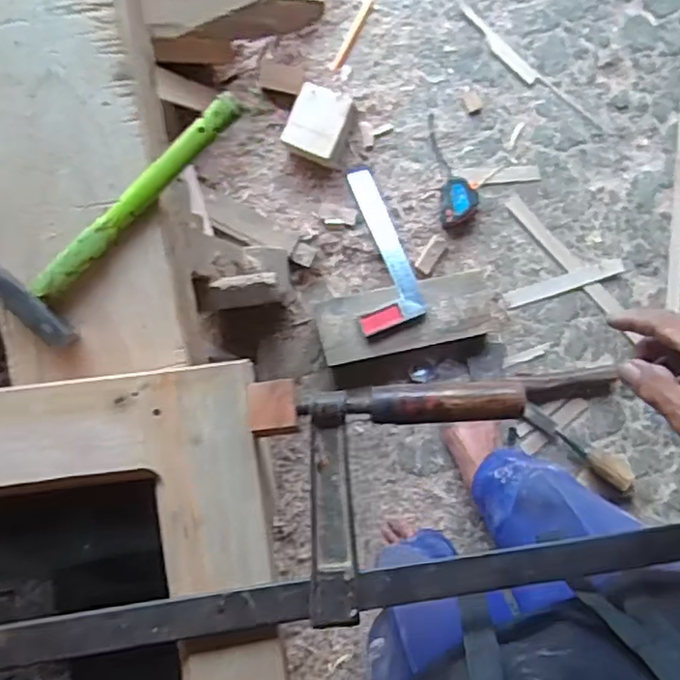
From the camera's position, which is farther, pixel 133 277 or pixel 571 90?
pixel 571 90

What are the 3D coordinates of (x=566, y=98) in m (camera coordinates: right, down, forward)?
(0.430, -0.458, 1.197)

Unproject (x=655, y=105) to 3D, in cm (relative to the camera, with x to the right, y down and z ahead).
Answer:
(59.6, -44.3, 117.3)

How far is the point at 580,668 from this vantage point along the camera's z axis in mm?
379

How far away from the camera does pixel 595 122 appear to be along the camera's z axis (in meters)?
1.192

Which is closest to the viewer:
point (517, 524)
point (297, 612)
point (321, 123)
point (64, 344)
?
point (297, 612)

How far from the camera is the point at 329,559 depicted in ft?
1.500

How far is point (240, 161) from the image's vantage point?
1.215m

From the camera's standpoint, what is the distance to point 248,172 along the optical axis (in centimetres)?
122.2

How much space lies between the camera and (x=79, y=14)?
0.547 m

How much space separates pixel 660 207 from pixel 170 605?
1.096 m

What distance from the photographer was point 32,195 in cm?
55.2

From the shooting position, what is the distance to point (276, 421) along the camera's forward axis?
455 mm

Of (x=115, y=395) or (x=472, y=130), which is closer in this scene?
(x=115, y=395)

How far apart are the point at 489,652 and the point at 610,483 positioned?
83.5cm

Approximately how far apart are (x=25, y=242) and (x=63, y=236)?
0.095 ft

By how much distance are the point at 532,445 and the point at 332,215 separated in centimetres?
57.3

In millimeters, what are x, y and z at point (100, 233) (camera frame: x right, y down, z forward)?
(-181, -82, 536)

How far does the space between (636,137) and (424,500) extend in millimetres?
802

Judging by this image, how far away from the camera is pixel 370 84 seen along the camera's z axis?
1.215m

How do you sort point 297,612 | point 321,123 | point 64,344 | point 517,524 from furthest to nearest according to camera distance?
point 321,123, point 517,524, point 64,344, point 297,612

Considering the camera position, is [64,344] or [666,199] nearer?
[64,344]

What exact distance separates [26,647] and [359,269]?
34.22 inches
